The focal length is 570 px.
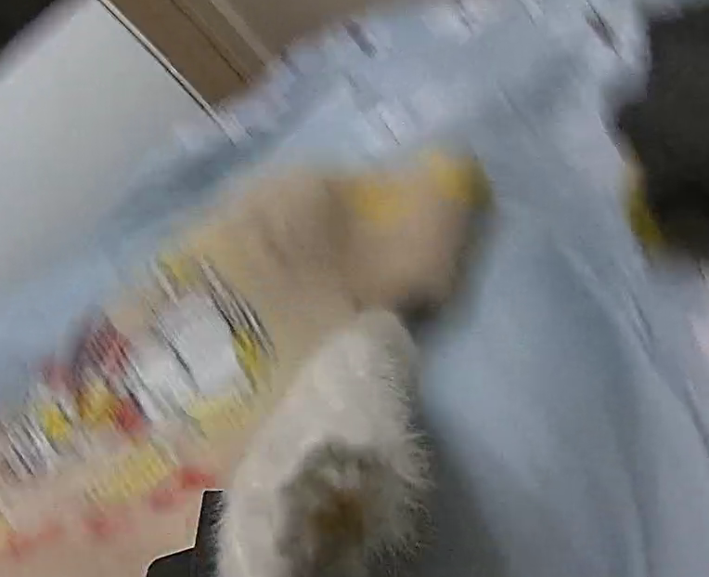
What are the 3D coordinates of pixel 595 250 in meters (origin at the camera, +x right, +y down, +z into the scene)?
(0.164, -0.028, 0.361)

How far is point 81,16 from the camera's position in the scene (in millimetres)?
1371

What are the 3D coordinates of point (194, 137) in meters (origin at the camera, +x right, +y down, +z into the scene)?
(-0.281, -0.279, 0.987)

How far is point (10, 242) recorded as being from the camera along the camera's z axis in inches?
52.35

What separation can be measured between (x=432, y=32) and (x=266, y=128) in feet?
1.10

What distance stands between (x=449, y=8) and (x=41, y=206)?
1146 mm

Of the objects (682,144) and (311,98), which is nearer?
(682,144)

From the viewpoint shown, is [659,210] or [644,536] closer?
[644,536]

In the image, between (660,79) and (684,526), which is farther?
(660,79)

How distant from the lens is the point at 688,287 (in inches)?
12.61

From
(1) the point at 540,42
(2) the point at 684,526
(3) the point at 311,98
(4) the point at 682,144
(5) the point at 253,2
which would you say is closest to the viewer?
(2) the point at 684,526

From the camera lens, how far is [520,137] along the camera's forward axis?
0.48m

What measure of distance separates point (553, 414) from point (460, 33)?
70.1cm

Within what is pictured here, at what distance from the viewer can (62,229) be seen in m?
1.42

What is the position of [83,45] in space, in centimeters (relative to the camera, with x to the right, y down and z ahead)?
(-73.0, -71.7, 139.0)

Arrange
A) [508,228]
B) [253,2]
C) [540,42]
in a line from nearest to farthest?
[508,228] < [540,42] < [253,2]

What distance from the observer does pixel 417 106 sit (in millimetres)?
718

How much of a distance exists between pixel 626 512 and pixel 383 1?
8.030 feet

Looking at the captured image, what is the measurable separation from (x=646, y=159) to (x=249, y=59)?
3.19 m

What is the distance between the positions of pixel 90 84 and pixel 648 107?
151.3cm

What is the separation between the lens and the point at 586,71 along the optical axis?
0.55 meters

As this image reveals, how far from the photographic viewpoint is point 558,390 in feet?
0.93

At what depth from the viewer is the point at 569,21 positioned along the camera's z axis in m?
0.62
